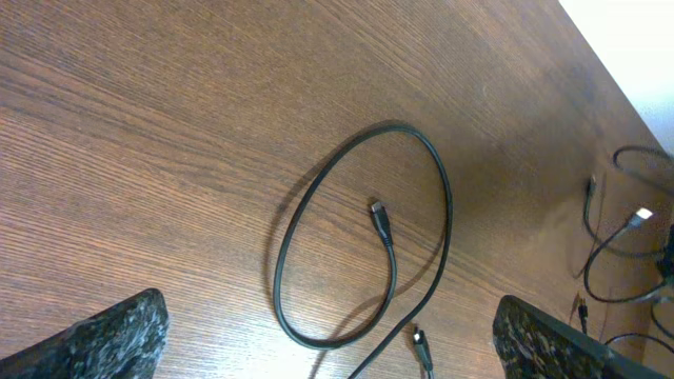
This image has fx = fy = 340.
The Euclidean distance from the gripper fingertips to the small plug at pixel [380, 217] is 23.0 centimetres.
